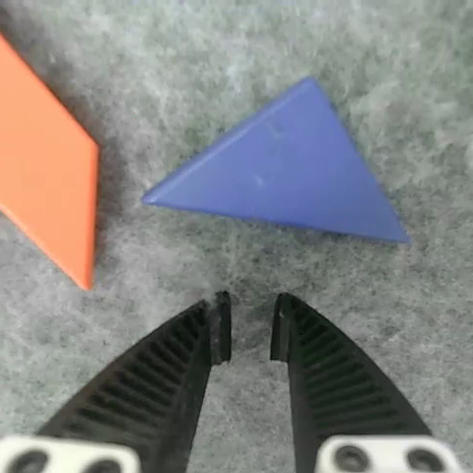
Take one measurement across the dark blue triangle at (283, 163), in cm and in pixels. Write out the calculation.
Actual size: about 3.1 cm
Opposite edges: (275, 222), (296, 83)
Size in the image = sqrt((296 - 275)^2 + (222 - 83)^2) = 141 px
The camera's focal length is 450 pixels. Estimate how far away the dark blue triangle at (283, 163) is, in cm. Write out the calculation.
Distance from the camera = focal length * actual size / size in the image = 450 * 3.1 / 141 = 9.9 cm
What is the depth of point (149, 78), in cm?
10.6
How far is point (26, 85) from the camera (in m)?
0.096
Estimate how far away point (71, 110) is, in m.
0.107
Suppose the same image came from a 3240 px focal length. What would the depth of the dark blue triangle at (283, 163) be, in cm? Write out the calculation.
Distance from the camera = focal length * actual size / size in the image = 3240 * 3.1 / 141 = 71.2 cm
